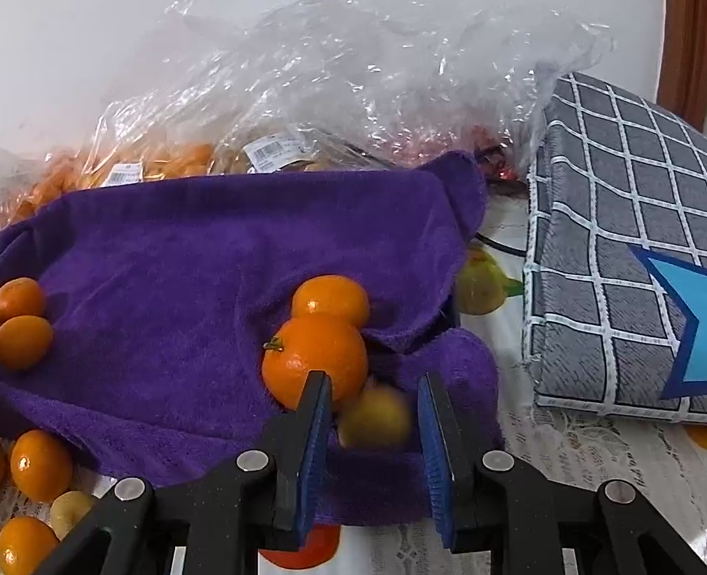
the towel at (182, 280) z distance from camera = 0.242 m
the pale fruit at (69, 511) range from camera = 0.108 m
camera range to the spot at pixel (96, 49) = 0.346 m
the blue star at (684, 260) distance to camera = 0.192 m
the spot at pixel (165, 379) to the blue star at (684, 260) dist = 0.306 m
the spot at pixel (406, 116) camera distance = 0.303 m
the spot at pixel (165, 379) depth value = 0.184 m
the pale fruit at (69, 511) to the towel at (182, 280) straight line = 0.161 m
